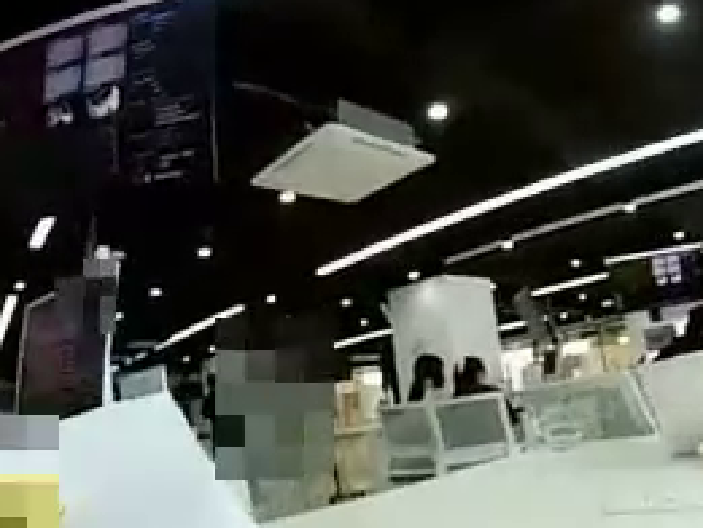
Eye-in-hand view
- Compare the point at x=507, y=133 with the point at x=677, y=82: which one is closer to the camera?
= point at x=677, y=82
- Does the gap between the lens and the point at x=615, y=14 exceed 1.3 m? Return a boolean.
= true
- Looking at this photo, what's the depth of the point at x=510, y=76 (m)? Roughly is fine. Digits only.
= 3.3
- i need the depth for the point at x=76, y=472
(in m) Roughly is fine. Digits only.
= 0.4
